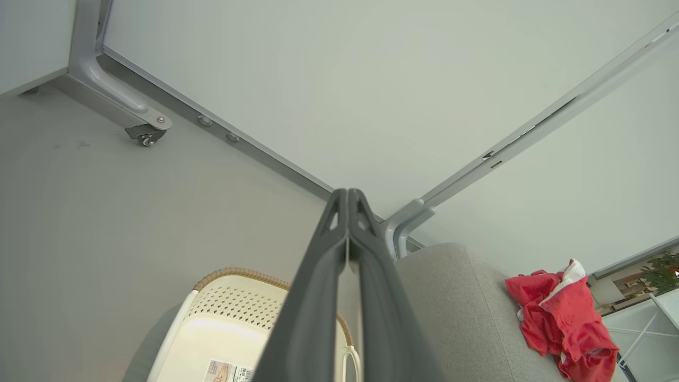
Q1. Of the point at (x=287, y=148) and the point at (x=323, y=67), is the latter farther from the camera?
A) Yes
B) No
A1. B

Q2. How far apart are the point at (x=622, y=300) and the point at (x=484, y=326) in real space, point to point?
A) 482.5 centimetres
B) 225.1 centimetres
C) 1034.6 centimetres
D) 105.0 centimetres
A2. A

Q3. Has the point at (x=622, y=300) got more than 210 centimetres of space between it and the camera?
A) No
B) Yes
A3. B

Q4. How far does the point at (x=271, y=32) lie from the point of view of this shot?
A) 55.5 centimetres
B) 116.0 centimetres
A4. A

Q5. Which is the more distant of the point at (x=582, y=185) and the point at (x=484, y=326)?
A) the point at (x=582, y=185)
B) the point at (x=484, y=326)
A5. A

